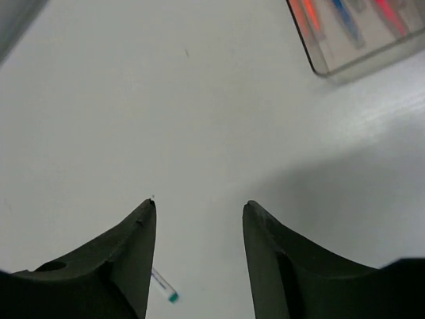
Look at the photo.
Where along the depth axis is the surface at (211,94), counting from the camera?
~0.337 m.
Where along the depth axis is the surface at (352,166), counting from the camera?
~0.272 m.
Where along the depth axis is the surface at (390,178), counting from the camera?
~0.258 m.
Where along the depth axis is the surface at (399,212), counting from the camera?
~0.257 m.
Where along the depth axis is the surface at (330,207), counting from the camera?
~0.283 m.
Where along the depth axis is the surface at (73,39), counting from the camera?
~0.446 m.
